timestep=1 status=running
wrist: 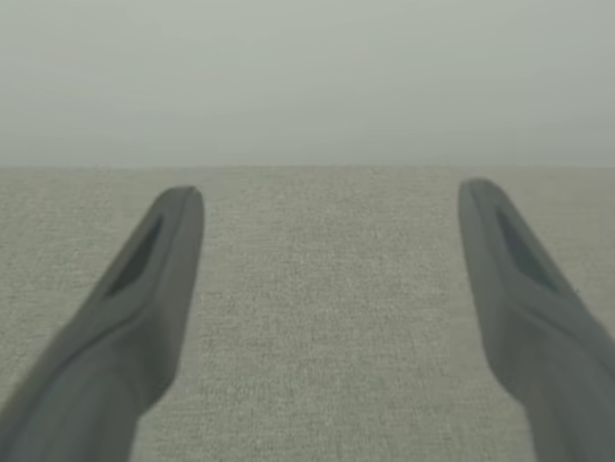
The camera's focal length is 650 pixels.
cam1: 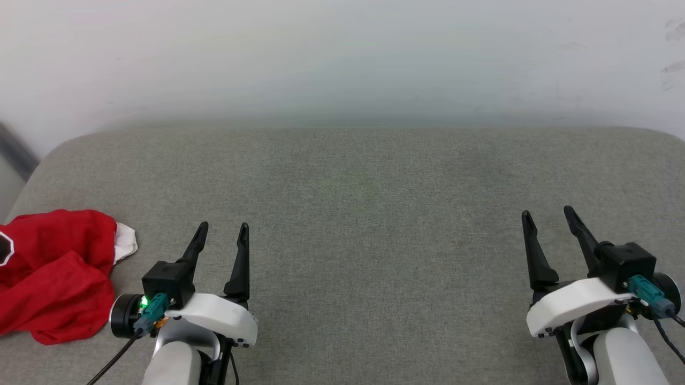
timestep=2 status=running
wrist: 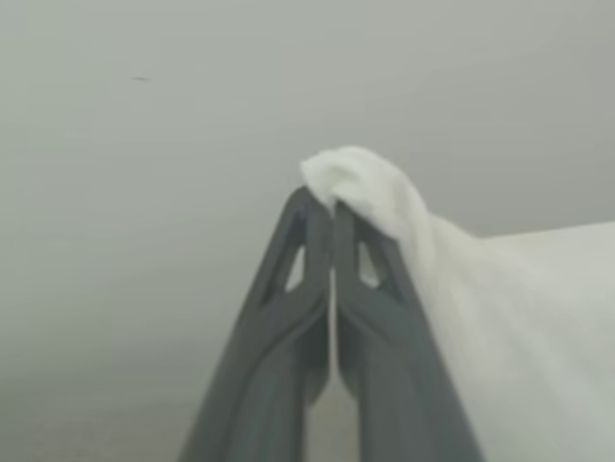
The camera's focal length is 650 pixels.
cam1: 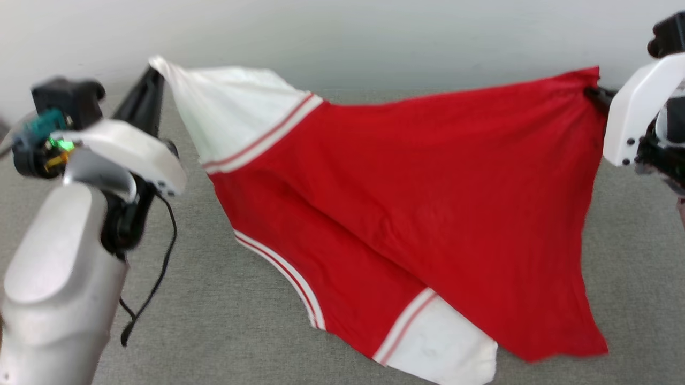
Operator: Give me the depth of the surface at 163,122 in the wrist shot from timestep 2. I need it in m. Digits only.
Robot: 0.492
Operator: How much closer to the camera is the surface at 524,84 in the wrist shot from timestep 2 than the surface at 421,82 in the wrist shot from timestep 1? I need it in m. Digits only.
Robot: 0.098
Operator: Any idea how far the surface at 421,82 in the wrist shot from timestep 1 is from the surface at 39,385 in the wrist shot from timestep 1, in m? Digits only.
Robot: 0.554
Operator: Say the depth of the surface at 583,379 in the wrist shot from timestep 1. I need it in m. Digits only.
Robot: 0.069
